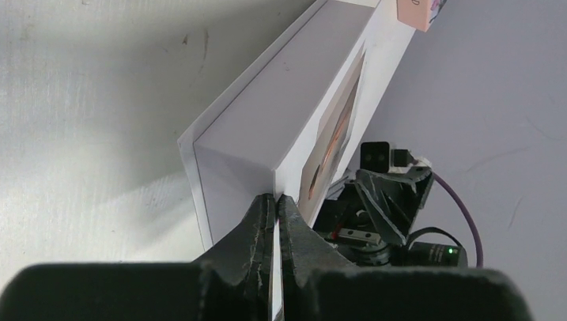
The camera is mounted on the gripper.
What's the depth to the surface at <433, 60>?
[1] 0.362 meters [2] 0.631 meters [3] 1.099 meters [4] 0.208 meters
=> [2] 0.631 meters
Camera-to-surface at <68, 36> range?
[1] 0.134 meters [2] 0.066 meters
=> [1] 0.134 meters
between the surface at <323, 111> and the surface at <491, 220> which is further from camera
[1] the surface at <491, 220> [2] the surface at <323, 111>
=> [1] the surface at <491, 220>
